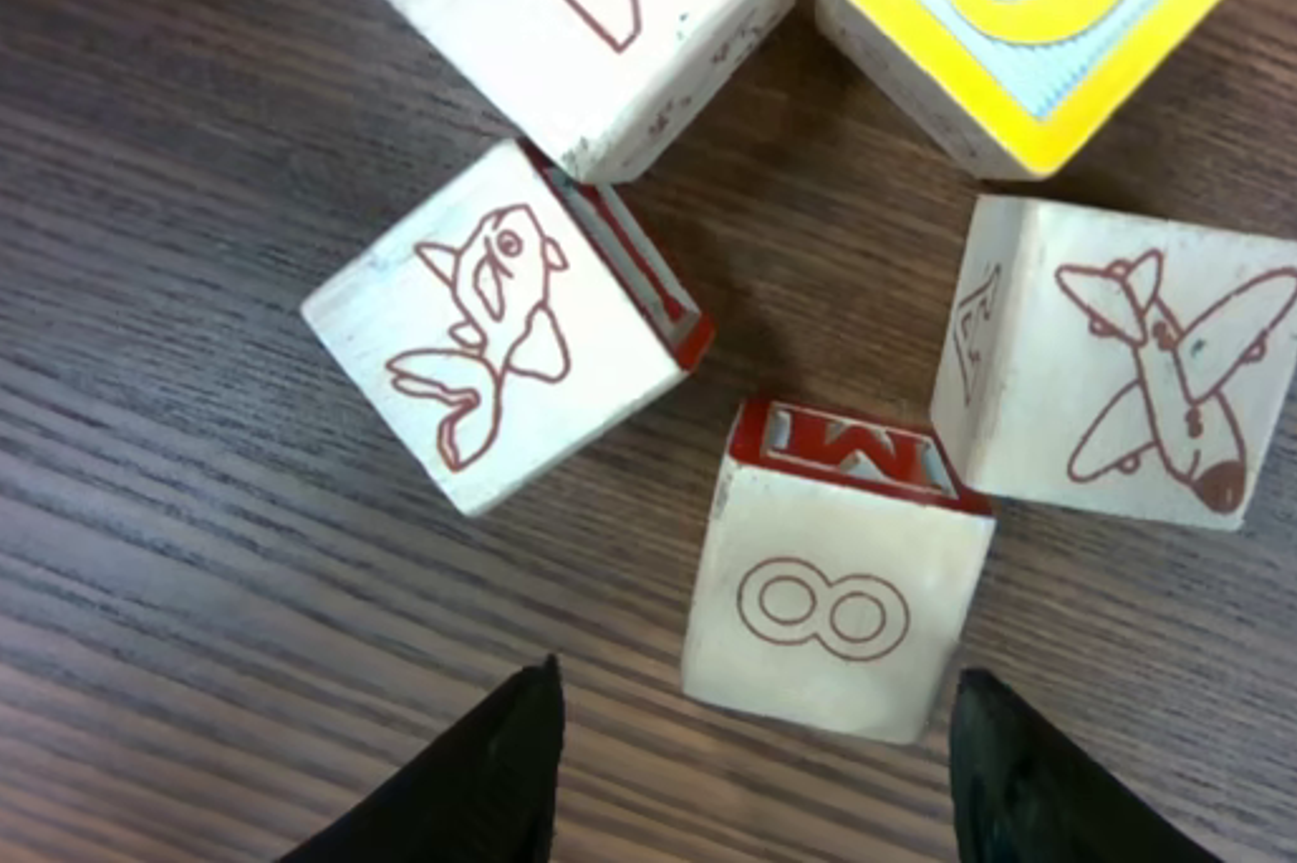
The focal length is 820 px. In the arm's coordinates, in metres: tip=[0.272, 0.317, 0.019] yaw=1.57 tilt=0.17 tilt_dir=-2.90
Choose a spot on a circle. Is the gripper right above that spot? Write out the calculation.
Circle: at (780, 601)
Where the gripper would land: (754, 707)
Error right in the image ≈ 0.003 m
Error up in the image ≈ 0.015 m
Image right, in the arm's axes = (cos(yaw), sin(yaw)) = (cos(1.57), sin(1.57)) = (0.001, 1.000)
Image up, in the arm's axes = (-sin(yaw), cos(yaw)) = (-1.000, 0.001)
Move = error right × image right + error up × image up = 0.003 × (0.001, 1.000) + 0.015 × (-1.000, 0.001) = (-0.015, 0.003) m
New position = tip + move = (0.272, 0.317) + (-0.015, 0.003) = (0.257, 0.320) m
Length of the move = √((-0.015)² + 0.003²) = 0.015 m
Lined up (within 0.02 m)? 0.015 < 0.02, so yes
